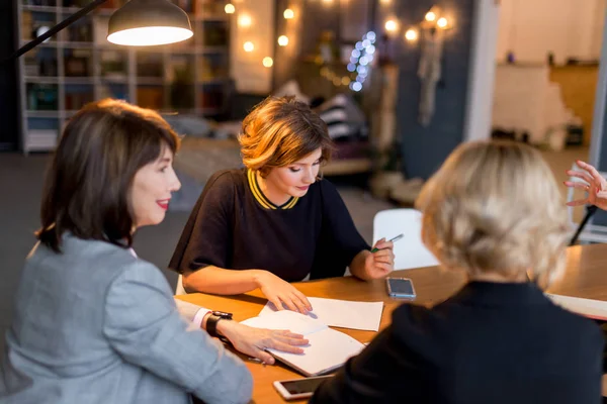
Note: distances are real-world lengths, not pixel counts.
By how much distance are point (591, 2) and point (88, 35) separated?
7.08m

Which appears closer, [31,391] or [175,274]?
[31,391]

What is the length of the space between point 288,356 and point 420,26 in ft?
17.7

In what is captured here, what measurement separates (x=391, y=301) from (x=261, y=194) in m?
0.54

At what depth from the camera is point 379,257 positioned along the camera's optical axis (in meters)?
2.03

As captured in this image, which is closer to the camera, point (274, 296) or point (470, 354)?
point (470, 354)

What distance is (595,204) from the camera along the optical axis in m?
2.11

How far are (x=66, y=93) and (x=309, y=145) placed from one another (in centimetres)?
745

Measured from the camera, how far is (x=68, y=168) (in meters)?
1.20

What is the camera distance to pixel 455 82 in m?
6.09

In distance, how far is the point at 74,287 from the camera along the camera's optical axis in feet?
3.88

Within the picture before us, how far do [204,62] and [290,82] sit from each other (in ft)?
4.45

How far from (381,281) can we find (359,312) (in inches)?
12.2

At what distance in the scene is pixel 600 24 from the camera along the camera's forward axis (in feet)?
32.7

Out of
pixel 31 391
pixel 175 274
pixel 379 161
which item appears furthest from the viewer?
pixel 379 161

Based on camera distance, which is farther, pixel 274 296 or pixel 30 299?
pixel 274 296

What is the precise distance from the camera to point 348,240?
2.25 meters

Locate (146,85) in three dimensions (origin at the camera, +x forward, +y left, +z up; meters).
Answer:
(8.92, 2.06, 1.53)

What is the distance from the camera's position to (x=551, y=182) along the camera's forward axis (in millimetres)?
1074

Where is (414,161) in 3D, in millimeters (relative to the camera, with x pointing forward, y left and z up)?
(6668, -1084, 401)

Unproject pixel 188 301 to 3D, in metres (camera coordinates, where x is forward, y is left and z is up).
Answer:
(1.88, 0.32, -0.27)

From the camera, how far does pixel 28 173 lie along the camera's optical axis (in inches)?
285

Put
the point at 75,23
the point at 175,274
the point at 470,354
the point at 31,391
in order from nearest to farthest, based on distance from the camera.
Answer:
1. the point at 470,354
2. the point at 31,391
3. the point at 175,274
4. the point at 75,23
